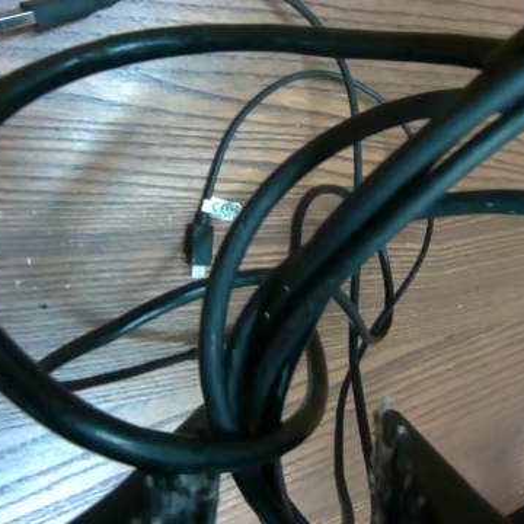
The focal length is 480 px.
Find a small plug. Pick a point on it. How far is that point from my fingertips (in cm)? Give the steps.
Where the fingertips would meet: at (300, 430), depth ≈ 9.5 cm
Small plug: at (198, 237), depth ≈ 24.1 cm
Ahead = object depth - fingertip depth = 24.1 - 9.5 = 14.6 cm
Right of the fingertips ≈ -5.3 cm
Down from the fingertips ≈ -4.6 cm
Straight-line distance = √(ahead² + right² + down²) = √(14.6² + (-5.3)² + (-4.6)²) = 16.2 cm
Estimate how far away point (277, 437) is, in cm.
8.7
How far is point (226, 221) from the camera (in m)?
0.25
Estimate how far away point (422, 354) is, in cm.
35.0
